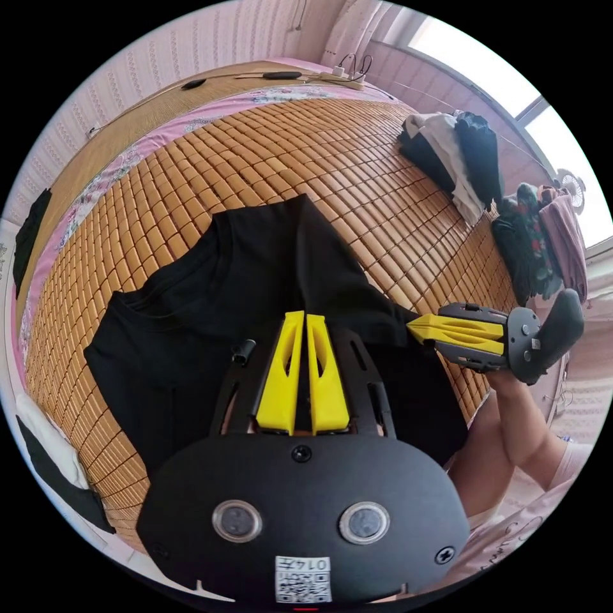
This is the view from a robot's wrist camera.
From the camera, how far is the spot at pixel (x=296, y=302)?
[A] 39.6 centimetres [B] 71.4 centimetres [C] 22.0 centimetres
C
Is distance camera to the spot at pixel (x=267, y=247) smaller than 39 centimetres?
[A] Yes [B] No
A
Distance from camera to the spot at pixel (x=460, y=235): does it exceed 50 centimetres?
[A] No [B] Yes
A
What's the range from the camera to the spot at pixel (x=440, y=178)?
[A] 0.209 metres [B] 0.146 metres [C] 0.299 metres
C
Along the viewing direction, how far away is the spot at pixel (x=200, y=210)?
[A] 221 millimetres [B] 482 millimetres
A
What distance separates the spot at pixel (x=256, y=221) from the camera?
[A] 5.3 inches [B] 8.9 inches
B
